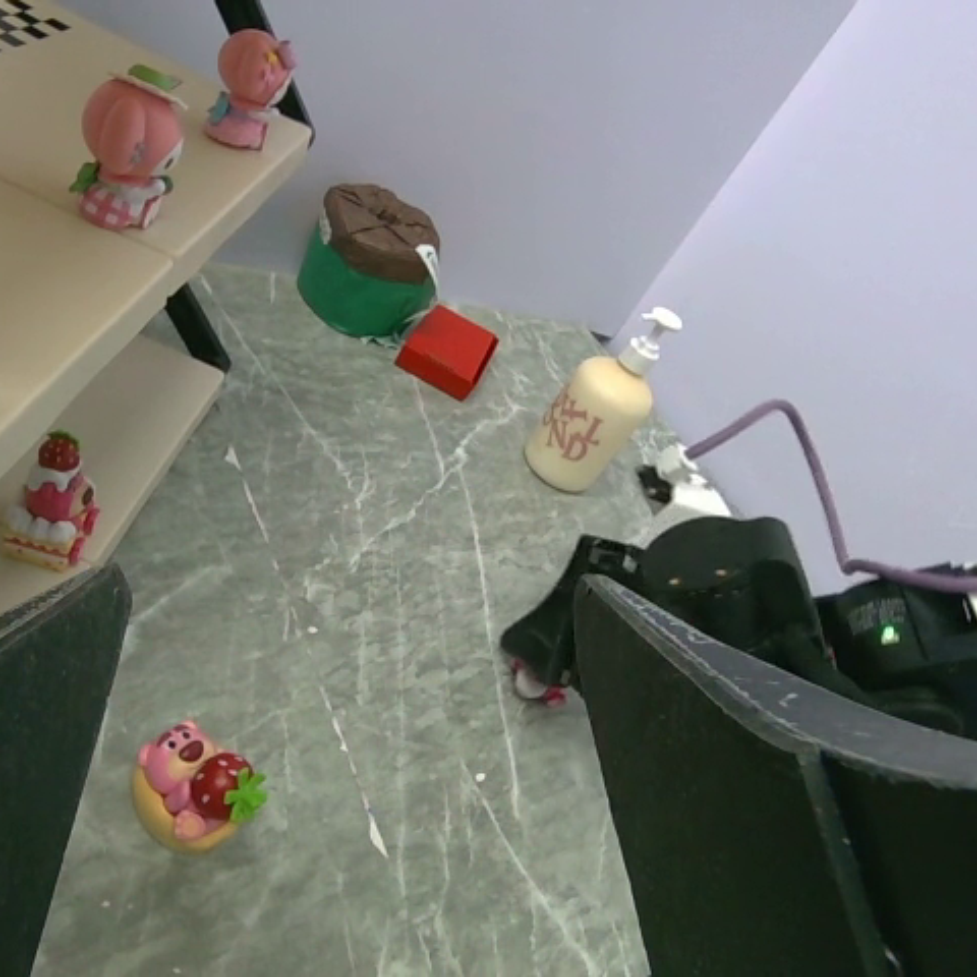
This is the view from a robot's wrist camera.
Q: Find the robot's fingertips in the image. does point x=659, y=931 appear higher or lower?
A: lower
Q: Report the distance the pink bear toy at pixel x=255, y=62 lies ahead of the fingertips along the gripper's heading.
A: 35.7cm
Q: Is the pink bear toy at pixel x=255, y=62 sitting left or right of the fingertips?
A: left
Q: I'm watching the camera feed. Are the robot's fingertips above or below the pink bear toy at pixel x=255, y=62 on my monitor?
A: below
